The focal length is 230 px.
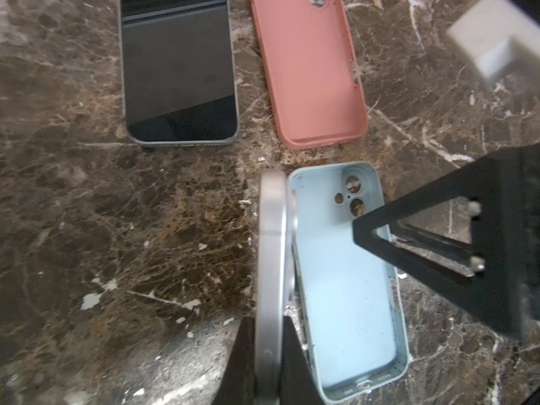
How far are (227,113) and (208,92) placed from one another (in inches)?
0.73

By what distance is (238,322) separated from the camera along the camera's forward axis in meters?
0.148

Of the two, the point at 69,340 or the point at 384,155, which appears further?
the point at 384,155

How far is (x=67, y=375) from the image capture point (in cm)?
12.2

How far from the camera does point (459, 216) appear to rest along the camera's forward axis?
207 millimetres

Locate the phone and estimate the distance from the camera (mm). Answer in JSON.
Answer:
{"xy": [271, 252], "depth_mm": 60}

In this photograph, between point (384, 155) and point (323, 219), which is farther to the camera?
point (384, 155)

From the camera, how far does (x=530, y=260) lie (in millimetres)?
82

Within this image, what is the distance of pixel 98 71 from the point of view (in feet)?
0.468

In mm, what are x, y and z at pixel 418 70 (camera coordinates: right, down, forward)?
(138, -115, 214)

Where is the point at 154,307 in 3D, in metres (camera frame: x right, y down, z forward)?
(-0.071, 0.060, 0.137)

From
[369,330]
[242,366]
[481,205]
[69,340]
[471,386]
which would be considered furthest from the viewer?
[471,386]

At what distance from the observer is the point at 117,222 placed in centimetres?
13.6

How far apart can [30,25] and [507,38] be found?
0.839 feet

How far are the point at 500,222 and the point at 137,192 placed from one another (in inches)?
7.01

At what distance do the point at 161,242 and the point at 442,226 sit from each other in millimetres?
227

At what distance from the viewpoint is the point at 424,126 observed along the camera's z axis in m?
0.208

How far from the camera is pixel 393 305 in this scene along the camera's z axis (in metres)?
0.179

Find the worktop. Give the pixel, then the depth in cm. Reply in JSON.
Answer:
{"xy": [84, 210], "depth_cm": 13.2}
